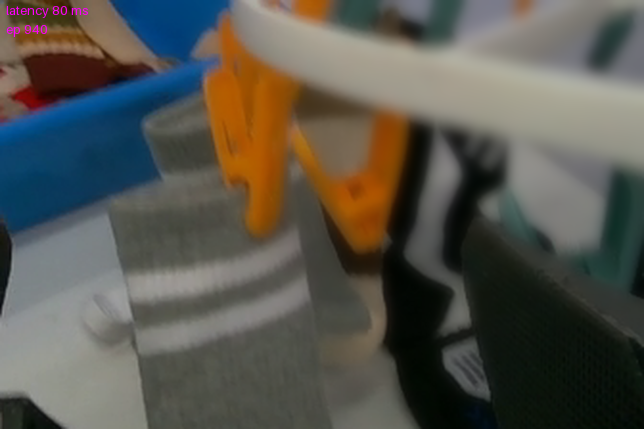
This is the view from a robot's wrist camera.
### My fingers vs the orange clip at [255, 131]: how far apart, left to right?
About 0.005 m right, I think.

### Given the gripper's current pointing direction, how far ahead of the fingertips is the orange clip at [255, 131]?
Approximately 0.082 m.

